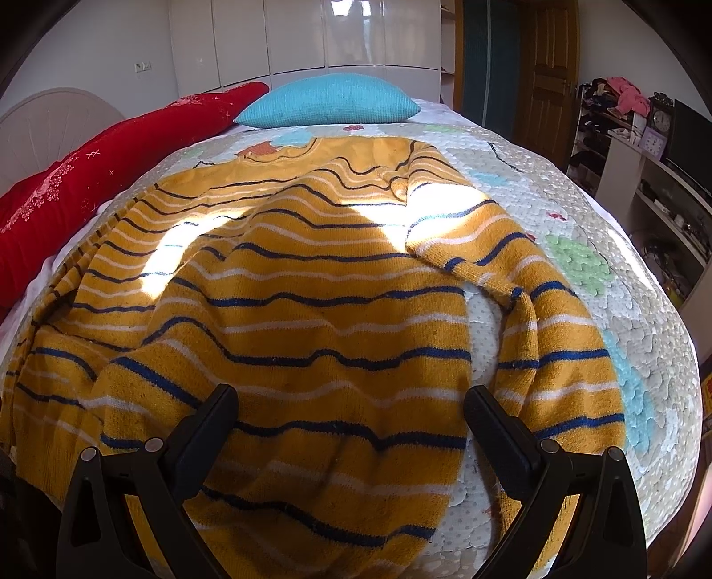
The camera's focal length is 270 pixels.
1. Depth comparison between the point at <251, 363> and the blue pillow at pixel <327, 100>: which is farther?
blue pillow at pixel <327, 100>
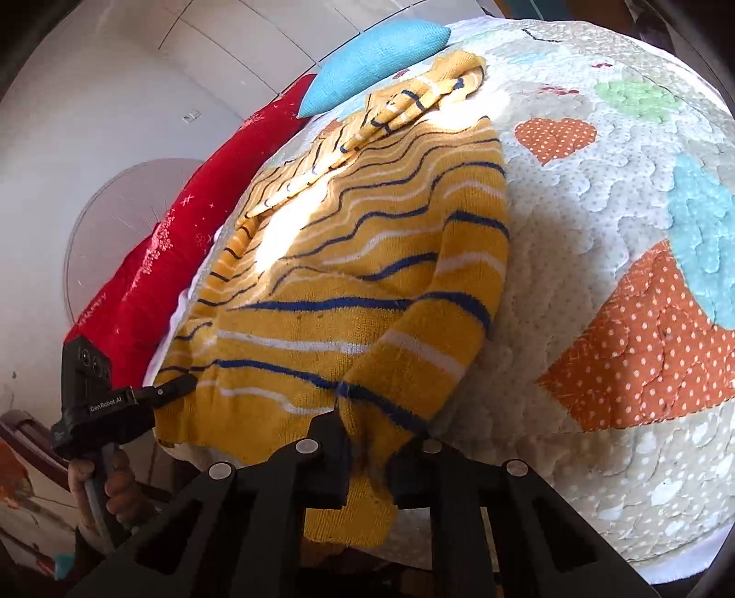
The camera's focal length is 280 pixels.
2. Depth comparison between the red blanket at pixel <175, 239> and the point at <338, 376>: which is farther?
red blanket at pixel <175, 239>
